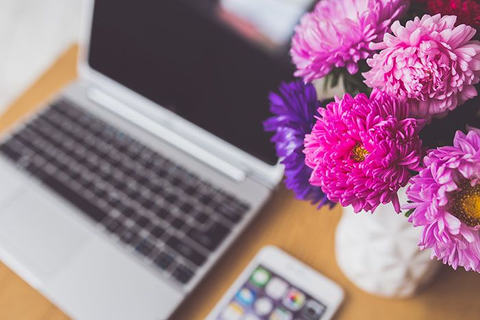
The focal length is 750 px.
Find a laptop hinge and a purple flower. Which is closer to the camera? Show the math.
Laptop hinge: at (164, 134), depth: about 91.6 cm
Purple flower: at (293, 135), depth: about 63.6 cm
Comparison: 63.6 < 91.6
Closer to the camera: purple flower
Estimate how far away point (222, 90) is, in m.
0.852
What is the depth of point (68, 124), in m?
0.929
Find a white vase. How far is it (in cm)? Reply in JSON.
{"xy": [382, 251], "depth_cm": 72.2}
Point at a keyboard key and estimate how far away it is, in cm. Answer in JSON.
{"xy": [75, 198], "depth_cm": 85.3}
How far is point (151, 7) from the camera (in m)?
0.873
